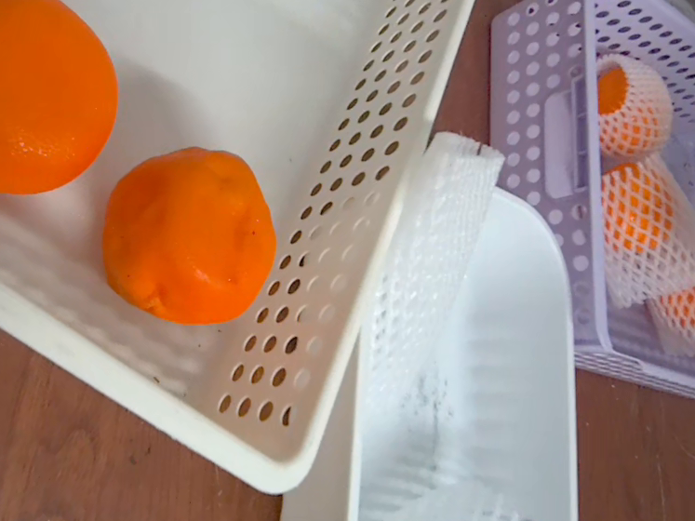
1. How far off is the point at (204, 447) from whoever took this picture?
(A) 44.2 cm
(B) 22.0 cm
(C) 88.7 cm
B
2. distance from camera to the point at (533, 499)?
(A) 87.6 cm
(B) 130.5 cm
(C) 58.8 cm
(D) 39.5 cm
D
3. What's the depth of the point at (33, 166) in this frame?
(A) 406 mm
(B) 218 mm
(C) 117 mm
B
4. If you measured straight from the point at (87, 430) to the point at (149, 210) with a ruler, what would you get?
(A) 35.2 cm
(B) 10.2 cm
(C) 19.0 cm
B
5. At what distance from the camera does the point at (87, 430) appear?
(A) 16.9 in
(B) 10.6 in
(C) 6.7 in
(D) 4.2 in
B
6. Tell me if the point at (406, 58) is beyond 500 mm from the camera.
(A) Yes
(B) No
B
